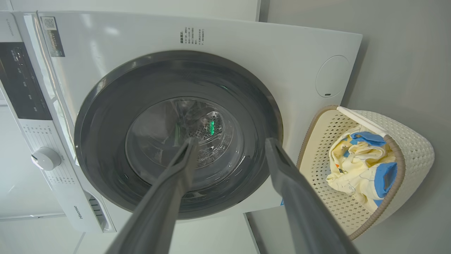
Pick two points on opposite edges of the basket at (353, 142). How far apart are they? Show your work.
Physical span ≈ 23.7 cm
Edges: (327, 107), (401, 205)
Span in the image = √((401 - 327)² + (205 - 107)²) = 123 px
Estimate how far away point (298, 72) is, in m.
0.414
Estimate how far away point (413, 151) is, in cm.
28.0
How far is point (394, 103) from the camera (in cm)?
38.5
